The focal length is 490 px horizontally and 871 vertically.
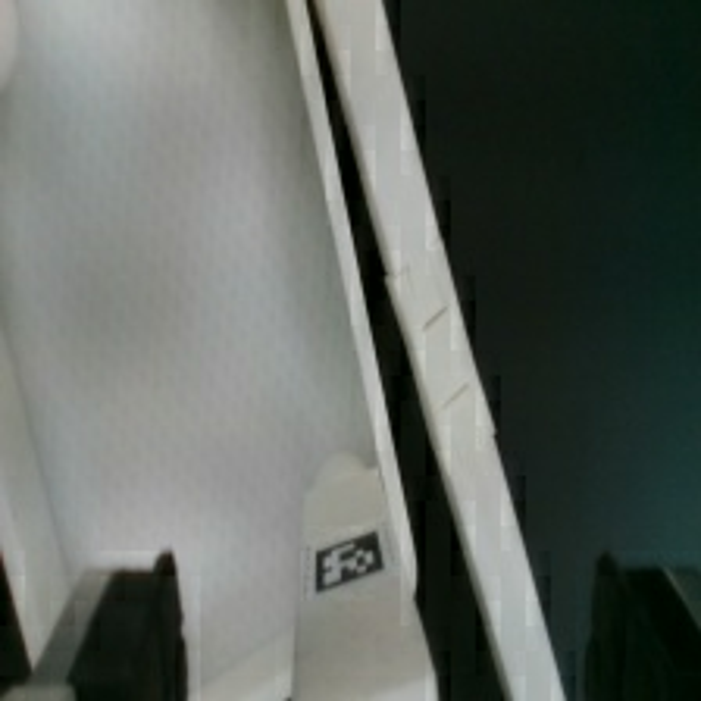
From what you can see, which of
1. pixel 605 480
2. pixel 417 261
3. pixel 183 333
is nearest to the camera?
pixel 417 261

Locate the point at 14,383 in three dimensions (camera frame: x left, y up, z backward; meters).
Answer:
(0.147, -0.009, -0.214)

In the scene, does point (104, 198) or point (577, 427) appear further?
point (577, 427)

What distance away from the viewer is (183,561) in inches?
8.92

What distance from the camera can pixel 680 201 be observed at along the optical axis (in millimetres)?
233

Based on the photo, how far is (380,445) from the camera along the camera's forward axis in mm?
208

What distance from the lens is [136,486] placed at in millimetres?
222

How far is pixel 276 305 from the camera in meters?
0.222

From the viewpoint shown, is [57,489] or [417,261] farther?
[57,489]

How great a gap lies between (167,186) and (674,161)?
0.231m

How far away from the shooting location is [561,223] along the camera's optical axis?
230 millimetres

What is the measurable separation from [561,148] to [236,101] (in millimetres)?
147

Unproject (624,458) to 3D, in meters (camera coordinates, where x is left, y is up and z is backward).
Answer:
(-0.130, -0.031, -0.240)

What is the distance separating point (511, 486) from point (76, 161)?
0.693 feet

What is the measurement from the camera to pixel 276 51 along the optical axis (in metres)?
0.213

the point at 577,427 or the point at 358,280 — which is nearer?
the point at 358,280

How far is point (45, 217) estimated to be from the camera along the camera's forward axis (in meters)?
0.211

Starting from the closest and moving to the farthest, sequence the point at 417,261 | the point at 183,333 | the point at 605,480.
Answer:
the point at 417,261
the point at 183,333
the point at 605,480

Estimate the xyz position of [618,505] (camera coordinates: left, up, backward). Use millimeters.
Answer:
(-128, -44, -242)

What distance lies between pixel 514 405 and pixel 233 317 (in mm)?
133

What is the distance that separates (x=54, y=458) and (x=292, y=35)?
147mm

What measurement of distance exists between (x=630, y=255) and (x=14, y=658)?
30.0cm

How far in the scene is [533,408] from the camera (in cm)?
23.5
